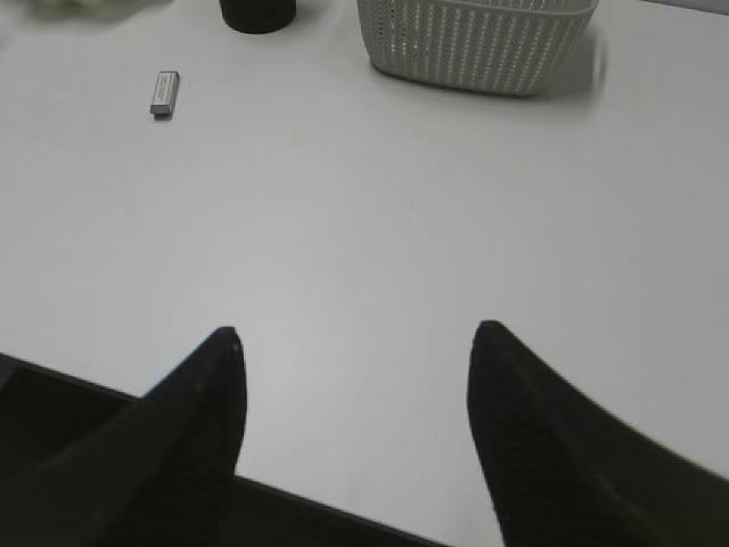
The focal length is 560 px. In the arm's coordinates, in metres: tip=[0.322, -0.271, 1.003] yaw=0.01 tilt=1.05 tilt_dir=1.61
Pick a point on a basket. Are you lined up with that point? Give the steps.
Basket: pixel (494, 46)
Spot straight below the gripper: (377, 543)
Offset right in the image ≈ 0.110 m
Offset up in the image ≈ 0.359 m
Image right, in the arm's axes = (cos(yaw), sin(yaw)) = (cos(0.01), sin(0.01)) = (1.000, 0.010)
Image up, in the arm's axes = (-sin(yaw), cos(yaw)) = (-0.010, 1.000)
Move = offset right × image right + offset up × image up = 0.110 × (1.000, 0.010) + 0.359 × (-0.010, 1.000) = (0.106, 0.360) m
New position = tip + move = (0.322, -0.271) + (0.106, 0.360) = (0.428, 0.089) m
Length of the move = √(0.106² + 0.360²) = 0.375 m
Lined up (within 0.02 m)? 0.375 ≥ 0.02, so no
